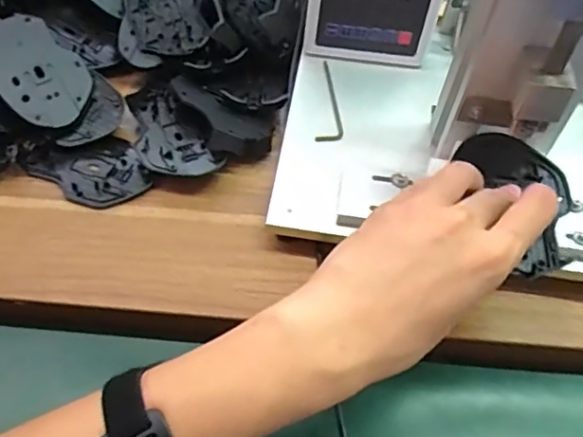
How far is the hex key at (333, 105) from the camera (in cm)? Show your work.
Opposite edges: (327, 61), (318, 142)
Real span ≈ 7.0 cm
Span in pixels = √((327 − 318)² + (142 − 61)²) = 81 px
Focal length ≈ 570 px
Depth = focal length × real span / span in pixels = 570 × 7.0 / 81 = 49.3 cm
